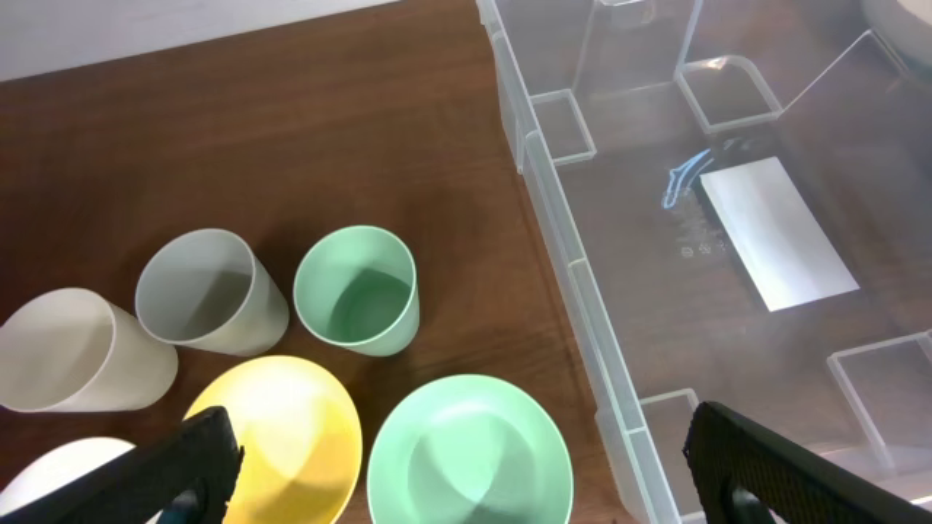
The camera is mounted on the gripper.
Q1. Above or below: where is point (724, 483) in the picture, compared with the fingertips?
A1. below

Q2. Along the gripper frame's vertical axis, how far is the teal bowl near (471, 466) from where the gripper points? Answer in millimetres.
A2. 192 millimetres down

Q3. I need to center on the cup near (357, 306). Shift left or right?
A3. left

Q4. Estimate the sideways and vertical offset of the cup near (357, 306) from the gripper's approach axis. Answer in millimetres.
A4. 85 millimetres left, 119 millimetres down

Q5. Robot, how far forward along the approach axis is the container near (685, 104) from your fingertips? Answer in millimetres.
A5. 381 millimetres

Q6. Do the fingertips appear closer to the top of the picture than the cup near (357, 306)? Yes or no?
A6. no

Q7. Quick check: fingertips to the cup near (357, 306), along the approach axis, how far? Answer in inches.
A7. 9.6 inches

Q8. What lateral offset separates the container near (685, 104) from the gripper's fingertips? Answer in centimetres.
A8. 19.9 centimetres right

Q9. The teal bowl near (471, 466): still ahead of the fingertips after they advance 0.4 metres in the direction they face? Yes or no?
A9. no

